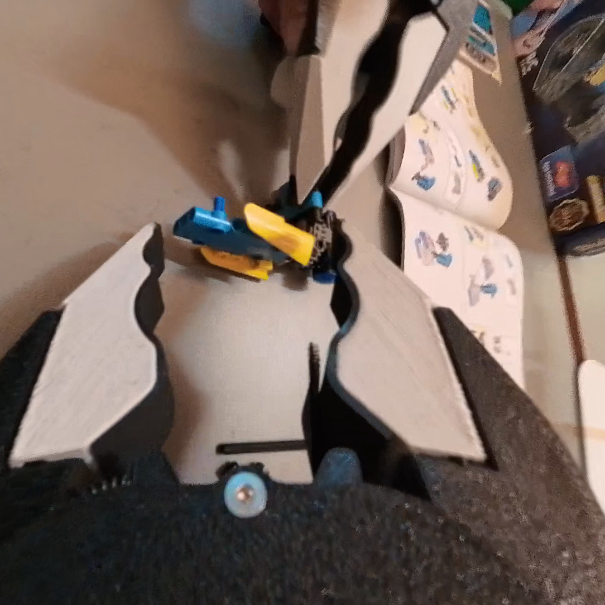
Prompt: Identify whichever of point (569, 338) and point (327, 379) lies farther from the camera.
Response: point (569, 338)

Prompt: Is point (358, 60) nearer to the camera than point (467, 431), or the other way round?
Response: point (467, 431)

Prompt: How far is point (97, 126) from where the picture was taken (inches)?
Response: 6.1in

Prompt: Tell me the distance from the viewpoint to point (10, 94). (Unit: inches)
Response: 5.3in

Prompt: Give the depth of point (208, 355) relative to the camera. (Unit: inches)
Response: 6.7in

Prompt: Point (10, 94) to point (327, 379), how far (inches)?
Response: 7.1in

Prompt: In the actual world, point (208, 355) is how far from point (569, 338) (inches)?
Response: 13.6in

